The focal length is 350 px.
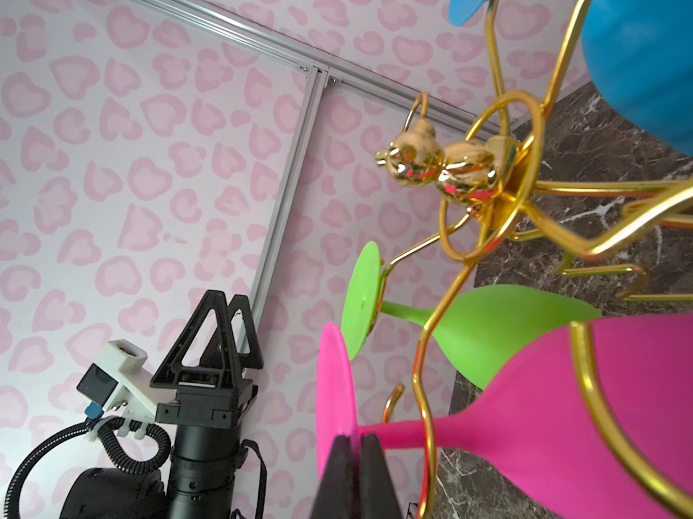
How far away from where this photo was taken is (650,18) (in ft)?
0.52

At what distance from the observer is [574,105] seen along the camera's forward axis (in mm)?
524

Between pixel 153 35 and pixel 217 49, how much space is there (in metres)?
0.11

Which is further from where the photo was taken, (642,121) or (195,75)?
(195,75)

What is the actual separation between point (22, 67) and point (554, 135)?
895mm

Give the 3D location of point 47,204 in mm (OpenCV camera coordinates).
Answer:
(-509, -88, 602)

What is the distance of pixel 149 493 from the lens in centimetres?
28.9

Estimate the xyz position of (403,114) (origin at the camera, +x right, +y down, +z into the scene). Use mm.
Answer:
(120, -286, 730)

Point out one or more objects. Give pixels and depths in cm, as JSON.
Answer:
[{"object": "rack", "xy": [451, 169], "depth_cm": 13.3}]

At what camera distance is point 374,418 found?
2.271 ft

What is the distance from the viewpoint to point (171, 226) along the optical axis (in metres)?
0.64

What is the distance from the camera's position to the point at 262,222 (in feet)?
2.19

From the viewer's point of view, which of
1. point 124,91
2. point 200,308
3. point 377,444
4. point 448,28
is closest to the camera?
point 377,444

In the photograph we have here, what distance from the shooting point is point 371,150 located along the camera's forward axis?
0.71 m

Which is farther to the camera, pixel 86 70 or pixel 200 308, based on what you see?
pixel 86 70

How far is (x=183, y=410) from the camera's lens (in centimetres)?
27.1

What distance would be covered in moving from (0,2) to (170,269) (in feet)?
1.66

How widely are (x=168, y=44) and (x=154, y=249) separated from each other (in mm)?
356
